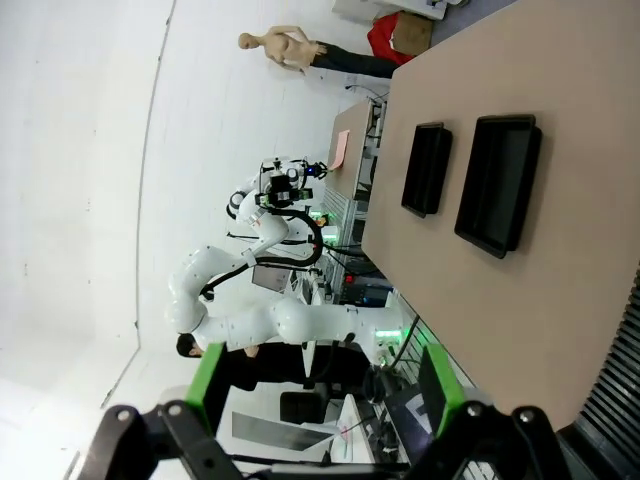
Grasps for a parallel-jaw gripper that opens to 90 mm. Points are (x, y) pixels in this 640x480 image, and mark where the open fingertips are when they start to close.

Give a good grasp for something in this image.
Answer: [[469, 247], [480, 221]]

